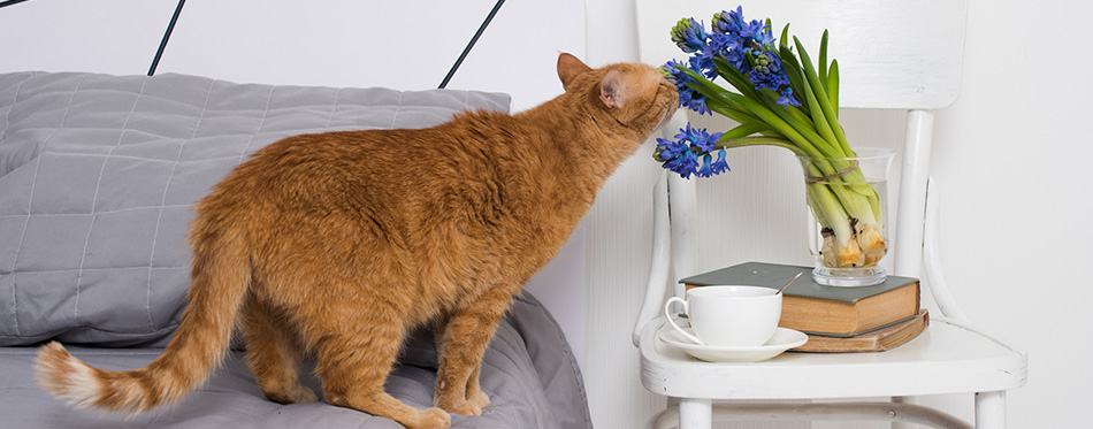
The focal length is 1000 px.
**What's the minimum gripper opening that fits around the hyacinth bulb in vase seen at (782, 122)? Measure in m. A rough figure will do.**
My estimate is 0.19 meters.

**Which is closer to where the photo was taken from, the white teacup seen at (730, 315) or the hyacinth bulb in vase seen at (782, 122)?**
It's the white teacup.

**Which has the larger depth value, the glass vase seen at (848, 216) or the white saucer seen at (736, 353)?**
The glass vase is more distant.

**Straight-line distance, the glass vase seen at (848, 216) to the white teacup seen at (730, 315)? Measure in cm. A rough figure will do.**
approx 23 centimeters

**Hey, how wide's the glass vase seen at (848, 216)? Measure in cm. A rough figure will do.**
Roughly 8 centimeters.

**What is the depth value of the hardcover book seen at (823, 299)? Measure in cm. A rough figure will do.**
99 centimeters.

